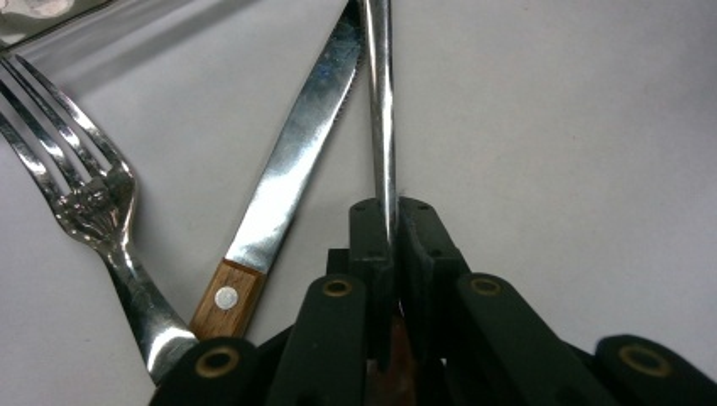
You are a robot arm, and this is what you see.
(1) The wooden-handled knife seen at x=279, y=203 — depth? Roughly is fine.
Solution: about 11 centimeters
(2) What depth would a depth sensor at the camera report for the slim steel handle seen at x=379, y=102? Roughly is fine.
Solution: about 13 centimeters
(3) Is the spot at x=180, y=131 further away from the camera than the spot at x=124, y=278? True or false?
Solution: true
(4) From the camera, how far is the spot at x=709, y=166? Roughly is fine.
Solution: about 14 centimeters
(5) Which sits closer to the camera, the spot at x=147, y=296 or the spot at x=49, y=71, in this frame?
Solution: the spot at x=147, y=296
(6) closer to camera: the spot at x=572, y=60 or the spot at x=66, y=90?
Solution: the spot at x=66, y=90
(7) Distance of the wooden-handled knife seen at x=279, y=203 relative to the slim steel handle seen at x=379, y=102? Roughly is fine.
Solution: about 5 centimeters
